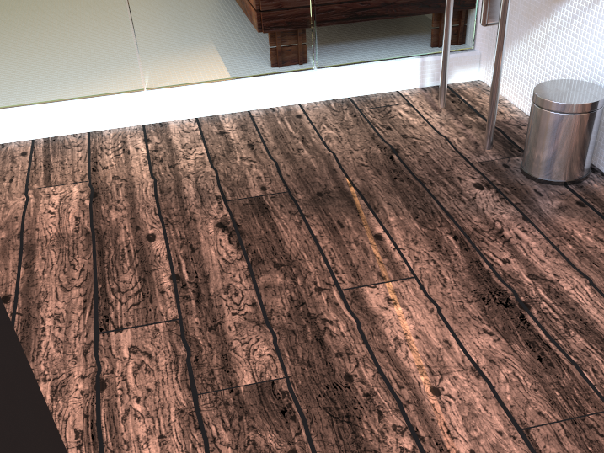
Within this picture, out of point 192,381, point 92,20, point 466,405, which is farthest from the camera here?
point 92,20

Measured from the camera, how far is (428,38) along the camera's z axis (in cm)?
314

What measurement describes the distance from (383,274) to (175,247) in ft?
2.04

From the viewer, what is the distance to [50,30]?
278 centimetres

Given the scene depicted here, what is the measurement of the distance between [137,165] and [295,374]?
4.18ft

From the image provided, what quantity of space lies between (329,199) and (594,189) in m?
0.84

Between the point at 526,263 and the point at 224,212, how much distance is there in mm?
932

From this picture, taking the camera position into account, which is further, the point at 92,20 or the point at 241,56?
the point at 241,56

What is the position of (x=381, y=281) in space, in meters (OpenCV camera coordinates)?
(0.21, 0.15, 2.00)

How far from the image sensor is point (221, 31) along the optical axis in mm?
2926

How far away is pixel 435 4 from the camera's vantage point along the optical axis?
121 inches

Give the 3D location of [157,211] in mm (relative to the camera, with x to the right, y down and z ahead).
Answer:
(-462, -46, 2394)

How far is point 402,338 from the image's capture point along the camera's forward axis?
5.88ft

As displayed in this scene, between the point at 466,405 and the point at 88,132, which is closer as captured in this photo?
the point at 466,405

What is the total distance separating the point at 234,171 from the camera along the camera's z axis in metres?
2.62

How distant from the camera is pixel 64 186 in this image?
2.58 meters

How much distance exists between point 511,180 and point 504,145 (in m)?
0.28

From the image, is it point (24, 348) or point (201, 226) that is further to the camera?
point (201, 226)

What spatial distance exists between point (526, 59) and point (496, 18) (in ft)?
1.30

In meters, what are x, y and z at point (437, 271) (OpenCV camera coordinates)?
(0.37, 0.12, 2.03)

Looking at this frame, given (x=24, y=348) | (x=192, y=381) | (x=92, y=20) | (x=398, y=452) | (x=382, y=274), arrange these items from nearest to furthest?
(x=398, y=452)
(x=192, y=381)
(x=24, y=348)
(x=382, y=274)
(x=92, y=20)

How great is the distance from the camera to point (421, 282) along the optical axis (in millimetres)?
1989

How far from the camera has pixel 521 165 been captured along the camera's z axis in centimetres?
251
